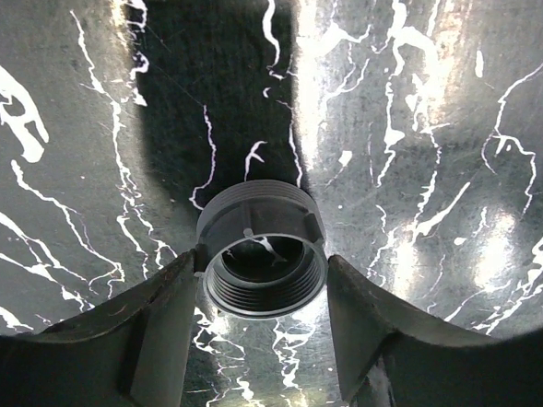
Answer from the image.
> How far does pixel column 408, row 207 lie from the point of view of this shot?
17.4 centimetres
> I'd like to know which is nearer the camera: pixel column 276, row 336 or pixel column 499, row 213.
pixel column 499, row 213
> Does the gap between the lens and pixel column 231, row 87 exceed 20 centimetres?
no
